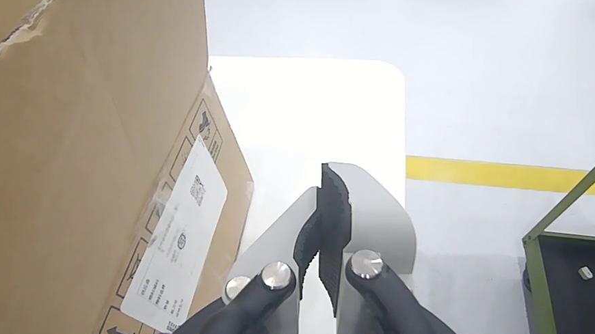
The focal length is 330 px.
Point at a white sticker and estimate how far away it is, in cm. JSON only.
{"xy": [159, 295], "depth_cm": 21.1}
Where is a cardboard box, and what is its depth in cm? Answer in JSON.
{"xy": [37, 179], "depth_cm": 9.5}
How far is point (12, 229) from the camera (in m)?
0.089
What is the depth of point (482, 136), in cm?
119.7
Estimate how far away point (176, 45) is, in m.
0.174
